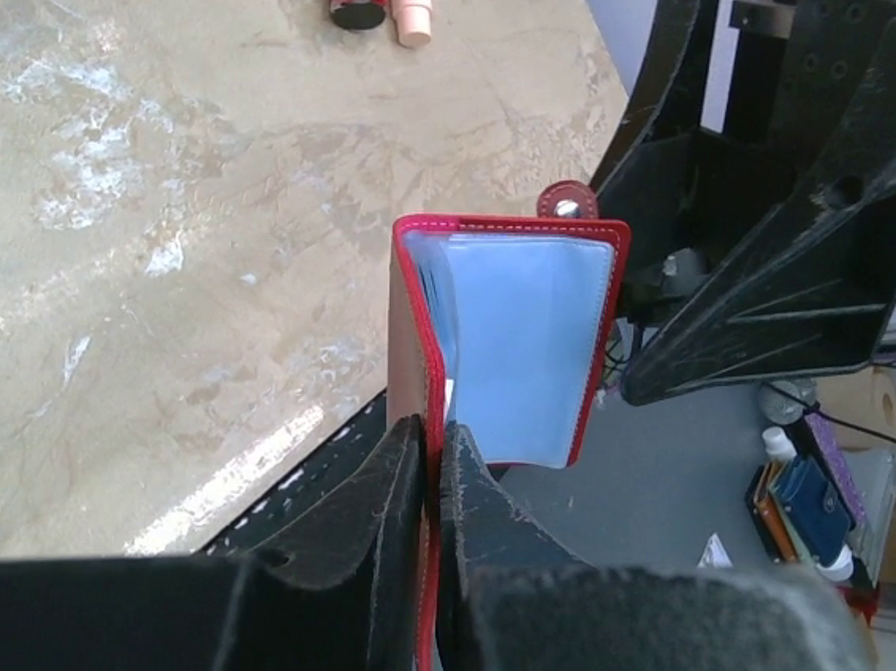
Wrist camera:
If you ran np.fliplr on the photo, which side would the wallet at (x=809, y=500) appear on, left or right?

left

Swinging the camera left or right would put the wallet closer to the centre of view. Which is it?

right

